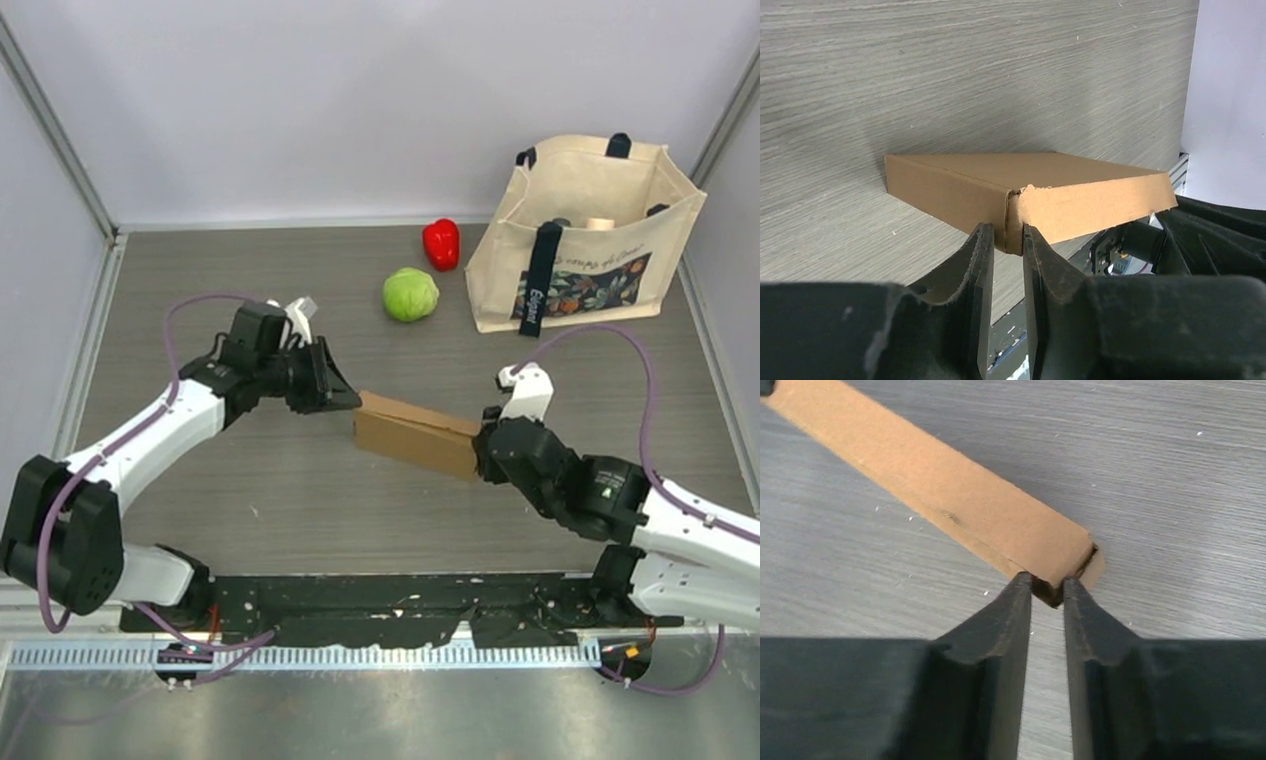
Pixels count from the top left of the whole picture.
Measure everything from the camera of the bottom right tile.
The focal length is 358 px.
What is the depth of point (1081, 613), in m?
0.10
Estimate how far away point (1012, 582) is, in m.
0.14
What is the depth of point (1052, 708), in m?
0.27
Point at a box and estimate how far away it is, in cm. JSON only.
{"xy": [942, 496], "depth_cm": 15.8}
